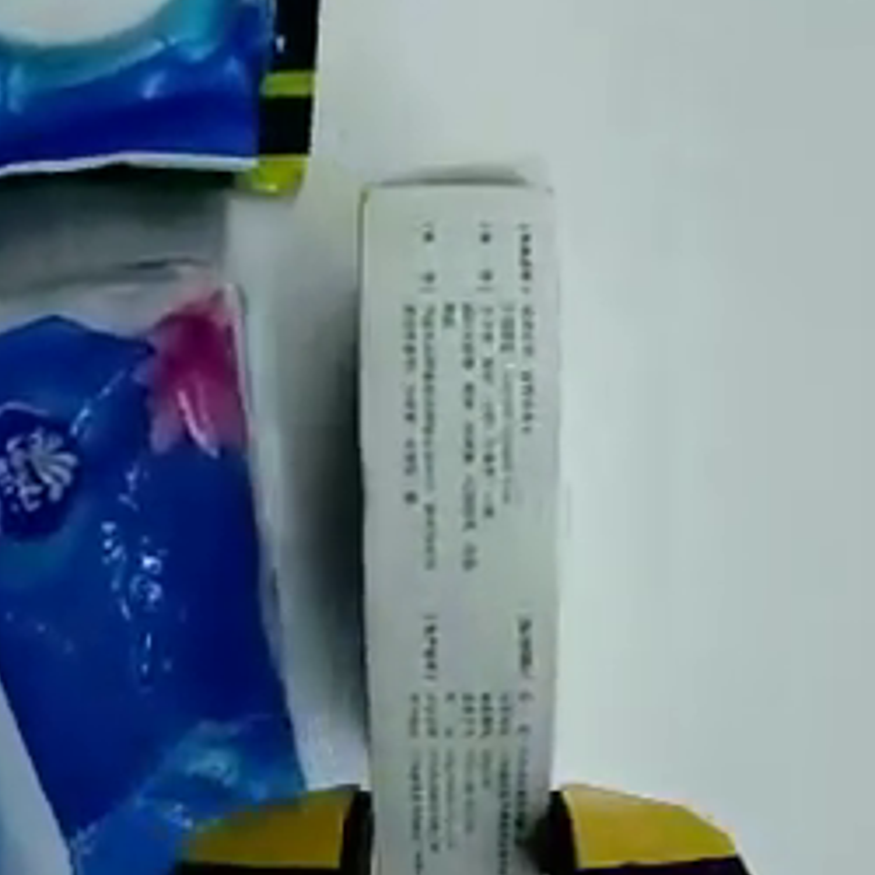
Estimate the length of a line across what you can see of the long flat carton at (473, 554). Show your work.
Physical size ≈ 2.6 cm
Endpoints: (365, 554), (554, 554)
Apparent size = 554 - 365 = 189 px
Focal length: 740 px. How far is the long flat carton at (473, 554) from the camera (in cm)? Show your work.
Distance from the camera = focal length * physical size / apparent size = 740 * 2.6 / 189 = 10.2 cm
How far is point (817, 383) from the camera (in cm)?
17.9
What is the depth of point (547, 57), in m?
0.161
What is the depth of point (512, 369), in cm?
9.9
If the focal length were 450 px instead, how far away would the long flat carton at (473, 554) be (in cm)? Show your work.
Distance from the camera = focal length * physical size / apparent size = 450 * 2.6 / 189 = 6.2 cm
